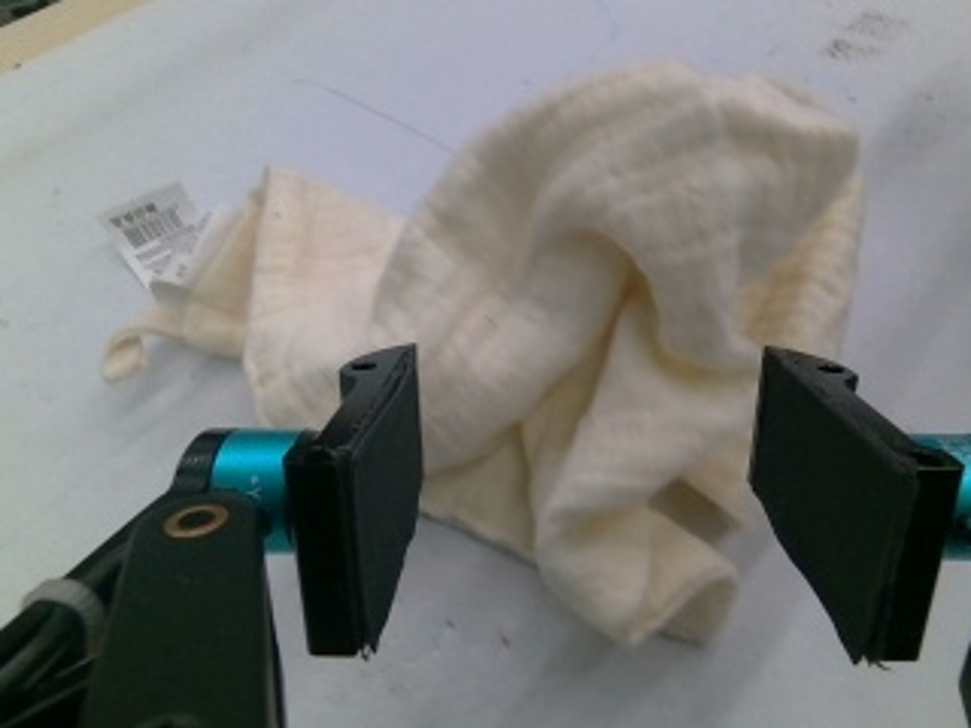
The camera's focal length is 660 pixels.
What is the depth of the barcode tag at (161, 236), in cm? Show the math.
Real size ≈ 2.8 cm
Edge pixels: (126, 257), (197, 216)
Apparent size = √((197 − 126)² + (257 − 216)²) = 82 px
Depth = focal length × real size / apparent size = 660 × 2.8 / 82 = 22.5 cm
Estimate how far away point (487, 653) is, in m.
0.159
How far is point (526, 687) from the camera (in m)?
0.155
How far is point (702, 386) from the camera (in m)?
0.138
